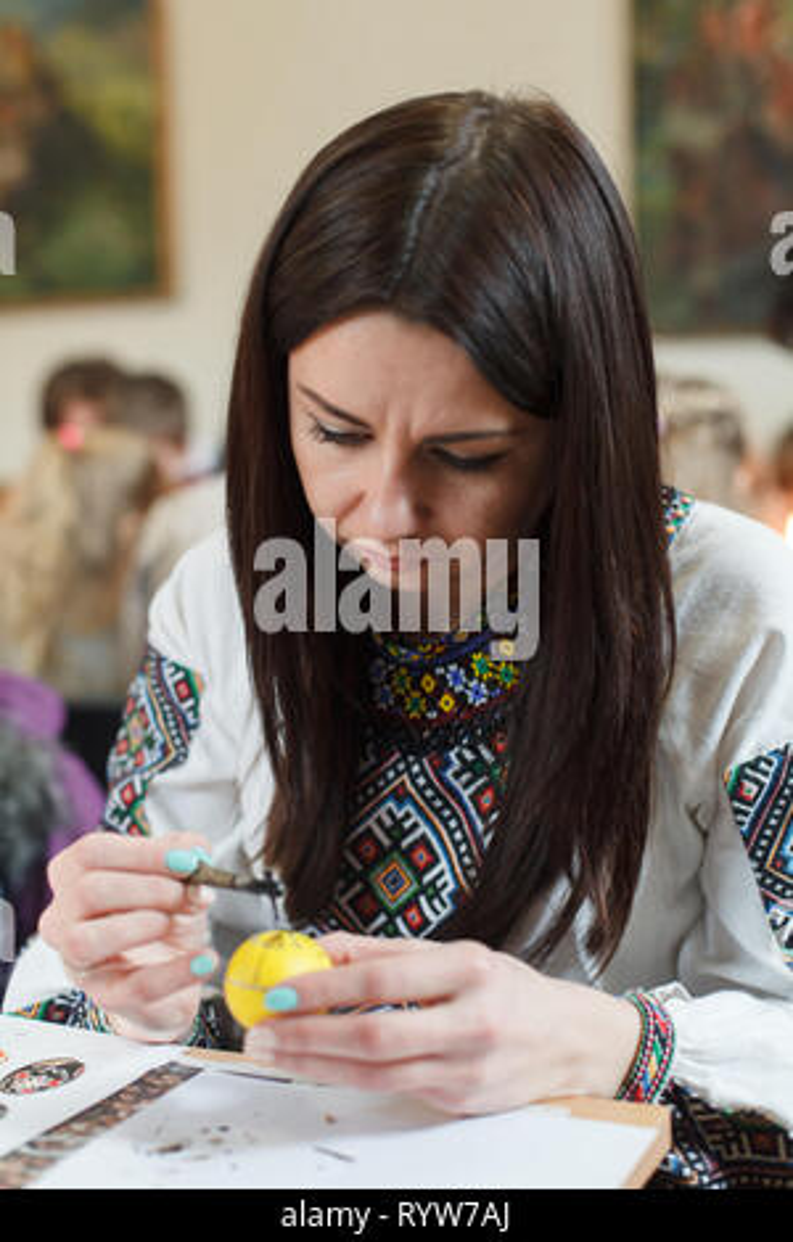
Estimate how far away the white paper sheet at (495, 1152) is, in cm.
96.2
